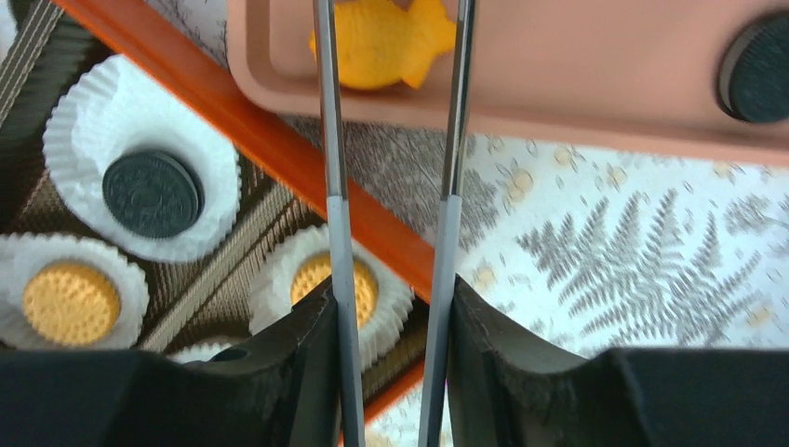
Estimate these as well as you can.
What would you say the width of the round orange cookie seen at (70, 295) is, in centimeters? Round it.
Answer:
5
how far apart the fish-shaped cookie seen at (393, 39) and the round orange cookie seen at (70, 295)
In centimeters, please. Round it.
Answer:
22
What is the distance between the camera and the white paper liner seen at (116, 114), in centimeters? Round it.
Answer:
19
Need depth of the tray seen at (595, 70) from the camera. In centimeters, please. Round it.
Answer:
18
